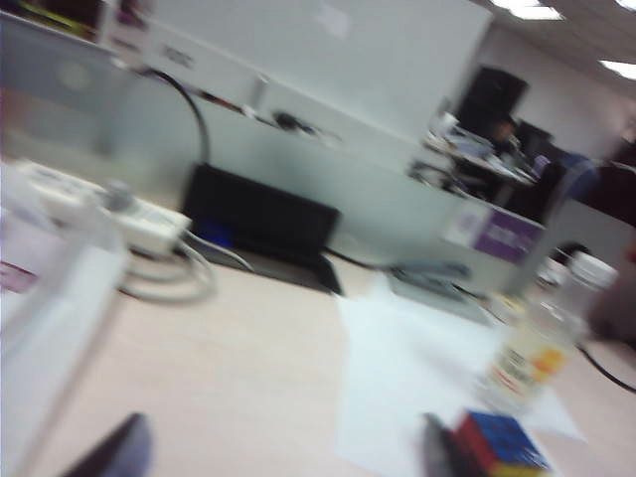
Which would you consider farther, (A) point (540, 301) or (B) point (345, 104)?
(B) point (345, 104)

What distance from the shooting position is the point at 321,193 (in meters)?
0.716

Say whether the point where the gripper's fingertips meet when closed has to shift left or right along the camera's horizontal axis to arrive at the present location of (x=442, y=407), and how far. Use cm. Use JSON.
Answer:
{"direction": "right", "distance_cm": 13.5}

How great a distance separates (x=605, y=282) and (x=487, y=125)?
13.410 feet

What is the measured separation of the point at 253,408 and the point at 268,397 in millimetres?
22

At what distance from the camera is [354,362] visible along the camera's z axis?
1.636 feet

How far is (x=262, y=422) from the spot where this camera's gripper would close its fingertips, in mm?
300

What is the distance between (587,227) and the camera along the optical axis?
0.792 m

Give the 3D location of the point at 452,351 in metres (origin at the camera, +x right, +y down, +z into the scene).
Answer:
(0.173, 0.153, 0.619)

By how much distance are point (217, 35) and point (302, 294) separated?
49.5cm

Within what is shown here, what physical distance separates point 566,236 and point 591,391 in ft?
0.865

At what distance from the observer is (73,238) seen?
0.418 metres

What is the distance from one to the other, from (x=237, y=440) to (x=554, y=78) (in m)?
5.726

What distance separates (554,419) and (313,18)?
70.6 centimetres

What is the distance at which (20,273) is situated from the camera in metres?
0.357

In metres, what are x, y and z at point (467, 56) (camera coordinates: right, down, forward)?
(0.245, -0.319, 0.787)

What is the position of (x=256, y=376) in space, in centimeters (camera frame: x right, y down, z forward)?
(-6.4, 12.6, 41.6)

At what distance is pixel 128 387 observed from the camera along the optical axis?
1.141 feet

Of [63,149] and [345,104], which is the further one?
[345,104]

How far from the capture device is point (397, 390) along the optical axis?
48.4 centimetres

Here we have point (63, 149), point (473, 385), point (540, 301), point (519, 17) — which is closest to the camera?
point (540, 301)

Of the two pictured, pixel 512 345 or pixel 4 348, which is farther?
pixel 512 345

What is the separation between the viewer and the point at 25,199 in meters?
0.452

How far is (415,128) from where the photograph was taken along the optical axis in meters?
0.836

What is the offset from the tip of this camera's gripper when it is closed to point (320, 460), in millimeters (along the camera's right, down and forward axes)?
(5, 137, 264)

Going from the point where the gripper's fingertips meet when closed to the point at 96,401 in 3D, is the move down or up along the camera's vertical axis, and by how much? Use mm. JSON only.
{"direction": "down", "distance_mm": 78}

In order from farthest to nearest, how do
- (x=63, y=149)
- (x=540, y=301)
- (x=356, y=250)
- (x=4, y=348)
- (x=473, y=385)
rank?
(x=356, y=250)
(x=63, y=149)
(x=473, y=385)
(x=540, y=301)
(x=4, y=348)
